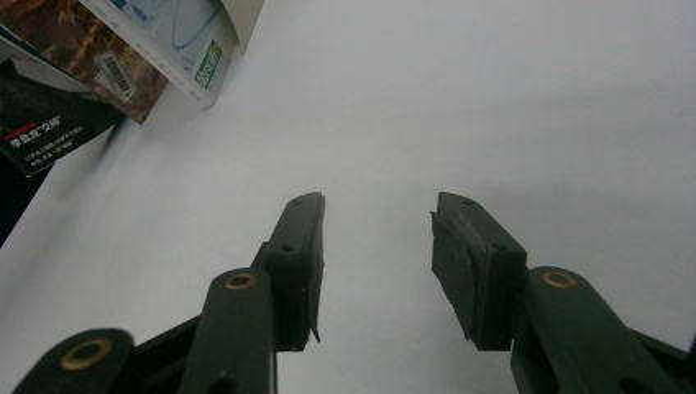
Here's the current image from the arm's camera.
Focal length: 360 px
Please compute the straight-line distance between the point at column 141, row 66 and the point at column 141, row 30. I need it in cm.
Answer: It comes to 13 cm.
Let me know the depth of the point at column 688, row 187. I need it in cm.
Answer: Looks like 11 cm.
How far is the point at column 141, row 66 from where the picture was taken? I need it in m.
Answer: Roughly 0.36 m from the viewpoint.
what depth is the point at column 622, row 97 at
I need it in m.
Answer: It's about 0.13 m away.
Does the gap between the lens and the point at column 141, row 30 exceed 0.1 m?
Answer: Yes
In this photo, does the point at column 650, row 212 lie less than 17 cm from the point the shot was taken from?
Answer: Yes
